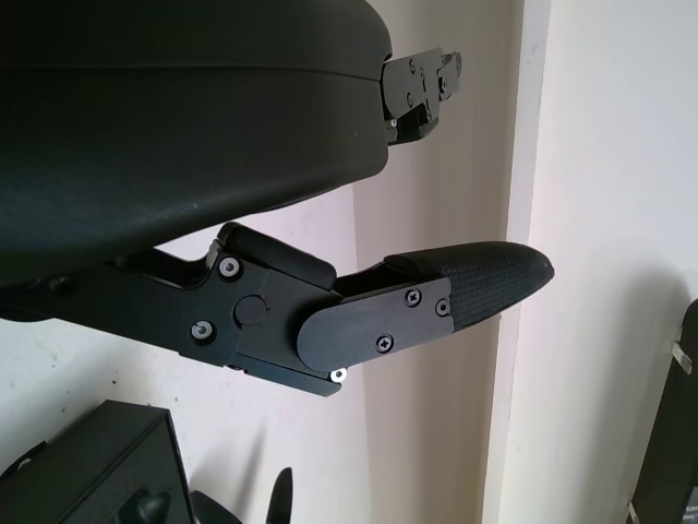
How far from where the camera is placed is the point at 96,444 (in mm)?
138

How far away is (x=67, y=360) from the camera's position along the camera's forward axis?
0.148 metres

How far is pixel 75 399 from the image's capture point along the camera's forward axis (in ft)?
0.497

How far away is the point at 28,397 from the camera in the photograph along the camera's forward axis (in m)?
0.136

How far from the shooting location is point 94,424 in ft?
0.486

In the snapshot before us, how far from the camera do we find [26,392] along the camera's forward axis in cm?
13.5

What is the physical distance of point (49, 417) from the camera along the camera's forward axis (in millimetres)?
143
